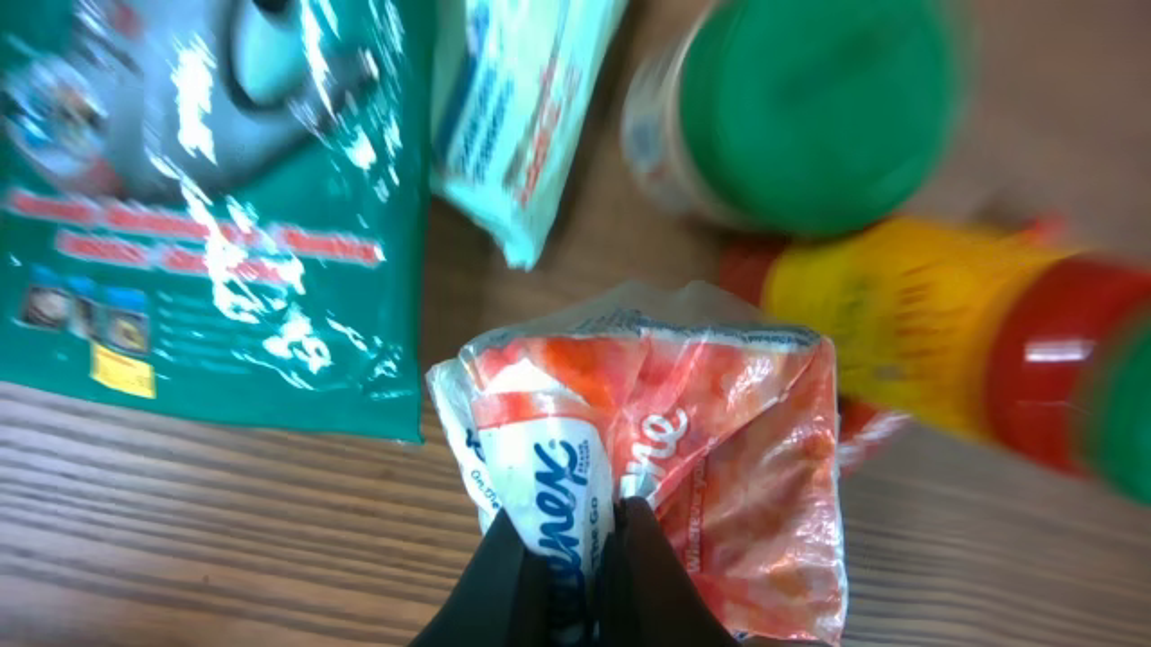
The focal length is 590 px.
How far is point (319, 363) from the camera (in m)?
0.168
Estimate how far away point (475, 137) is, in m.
0.171
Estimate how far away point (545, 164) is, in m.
0.180
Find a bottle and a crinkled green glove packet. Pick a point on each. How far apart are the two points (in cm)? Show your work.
Bottle: at (794, 108), depth ≈ 13.5 cm
Crinkled green glove packet: at (213, 119), depth ≈ 15.5 cm
Difference across the image ≈ 14.8 cm
Depth difference = 15.5 − 13.5 = 2.0 cm
Distance = √(difference across the image² + depth difference²) = √(14.8² + 2.0²) = 14.9 cm
